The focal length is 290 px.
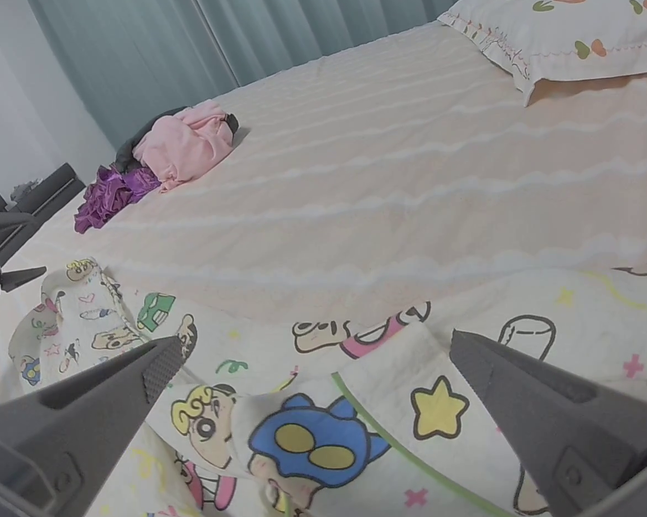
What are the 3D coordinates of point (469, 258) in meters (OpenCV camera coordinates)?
(0.092, 0.003, 0.173)

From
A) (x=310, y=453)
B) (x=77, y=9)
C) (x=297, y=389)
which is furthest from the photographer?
(x=77, y=9)

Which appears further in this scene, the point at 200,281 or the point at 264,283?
the point at 200,281

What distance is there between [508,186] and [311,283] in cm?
16.9

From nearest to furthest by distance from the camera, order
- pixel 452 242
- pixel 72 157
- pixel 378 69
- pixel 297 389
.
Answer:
pixel 297 389
pixel 452 242
pixel 378 69
pixel 72 157

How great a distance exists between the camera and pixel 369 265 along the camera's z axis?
0.202 meters

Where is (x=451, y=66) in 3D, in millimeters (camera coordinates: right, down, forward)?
(232, -324, 404)

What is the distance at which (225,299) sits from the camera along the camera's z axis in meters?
0.232

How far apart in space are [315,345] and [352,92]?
0.499 m

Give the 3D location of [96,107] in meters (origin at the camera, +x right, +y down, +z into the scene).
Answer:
(-2.007, -1.229, 1.831)

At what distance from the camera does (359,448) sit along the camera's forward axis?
3.78 inches

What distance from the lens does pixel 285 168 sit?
1.166 feet

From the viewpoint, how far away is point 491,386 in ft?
0.251

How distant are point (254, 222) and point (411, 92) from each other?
0.321m

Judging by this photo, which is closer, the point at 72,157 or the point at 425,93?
the point at 425,93

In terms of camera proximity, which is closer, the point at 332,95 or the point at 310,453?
the point at 310,453

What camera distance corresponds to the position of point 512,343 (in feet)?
0.332

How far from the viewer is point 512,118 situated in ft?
0.809

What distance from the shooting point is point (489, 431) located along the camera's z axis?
90 mm

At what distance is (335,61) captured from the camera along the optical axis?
82.4 centimetres

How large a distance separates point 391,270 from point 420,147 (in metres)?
0.156

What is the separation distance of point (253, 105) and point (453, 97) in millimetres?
623

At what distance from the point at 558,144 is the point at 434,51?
47.6 cm
